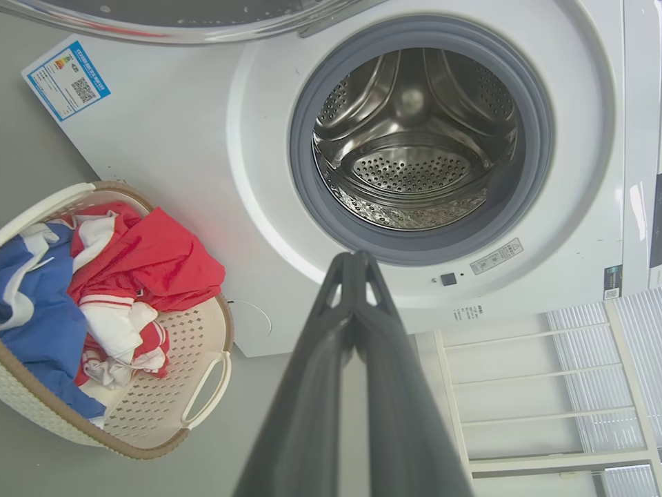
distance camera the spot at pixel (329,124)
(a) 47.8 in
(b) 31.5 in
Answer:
b
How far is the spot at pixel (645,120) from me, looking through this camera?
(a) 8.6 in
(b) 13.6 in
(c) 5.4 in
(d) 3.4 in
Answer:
b
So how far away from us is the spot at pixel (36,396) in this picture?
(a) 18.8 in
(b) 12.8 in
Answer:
b
